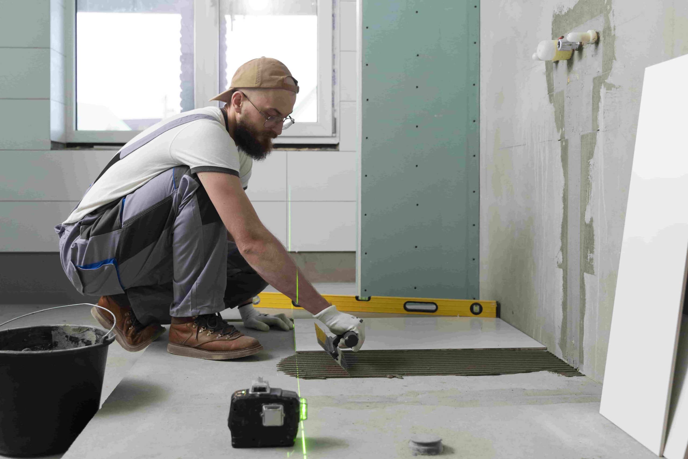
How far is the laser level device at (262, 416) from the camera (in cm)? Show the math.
Endpoints: (229, 412), (306, 412)
True size ≈ 13.9 cm
Apparent size = 306 - 229 = 77 px
Focal length ≈ 540 px
Distance from the camera = focal length × true size / apparent size = 540 × 13.9 / 77 = 97.5 cm
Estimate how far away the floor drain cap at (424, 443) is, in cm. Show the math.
Endpoints: (409, 445), (443, 445)
True size ≈ 5.9 cm
Apparent size = 443 - 409 = 34 px
Distance from the camera = focal length × true size / apparent size = 540 × 5.9 / 34 = 93.7 cm
